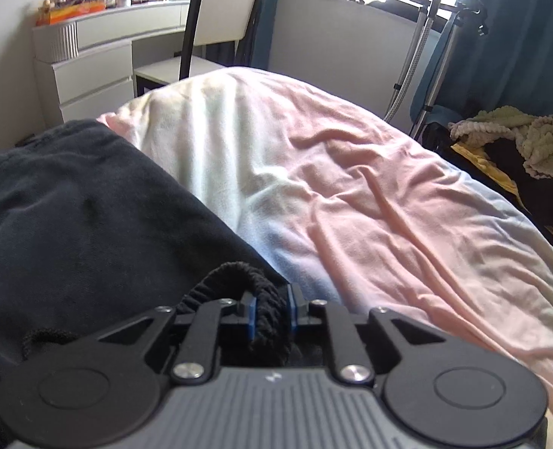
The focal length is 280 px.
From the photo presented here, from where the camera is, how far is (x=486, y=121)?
0.913 m

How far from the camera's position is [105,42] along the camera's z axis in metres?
0.747

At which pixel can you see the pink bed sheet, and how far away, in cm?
(354, 191), 31.9 cm

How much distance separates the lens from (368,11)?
1.114 meters

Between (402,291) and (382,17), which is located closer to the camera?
(402,291)

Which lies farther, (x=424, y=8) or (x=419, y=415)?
(x=424, y=8)

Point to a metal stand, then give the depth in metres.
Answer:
[443, 66], 0.835 metres

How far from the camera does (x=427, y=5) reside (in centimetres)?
75.2

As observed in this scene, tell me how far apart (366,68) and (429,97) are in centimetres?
48.6

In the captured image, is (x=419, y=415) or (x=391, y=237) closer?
(x=419, y=415)

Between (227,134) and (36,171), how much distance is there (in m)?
0.226

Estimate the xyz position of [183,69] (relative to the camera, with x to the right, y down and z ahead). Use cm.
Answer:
(-35.1, -59.1, 91.8)

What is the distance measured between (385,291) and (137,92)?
4.301 feet

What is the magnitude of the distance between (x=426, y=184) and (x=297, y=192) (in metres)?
0.191

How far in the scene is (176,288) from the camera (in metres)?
0.180

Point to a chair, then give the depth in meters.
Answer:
(187, 47), 0.853 meters

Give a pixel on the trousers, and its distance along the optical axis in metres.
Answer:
[70,214], 0.193 metres

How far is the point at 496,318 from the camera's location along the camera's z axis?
0.234 meters

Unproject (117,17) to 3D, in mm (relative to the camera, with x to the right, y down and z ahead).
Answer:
(-584, -768, 705)

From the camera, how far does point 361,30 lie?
1196 millimetres

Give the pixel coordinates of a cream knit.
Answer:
(541,144)

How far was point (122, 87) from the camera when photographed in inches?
36.68
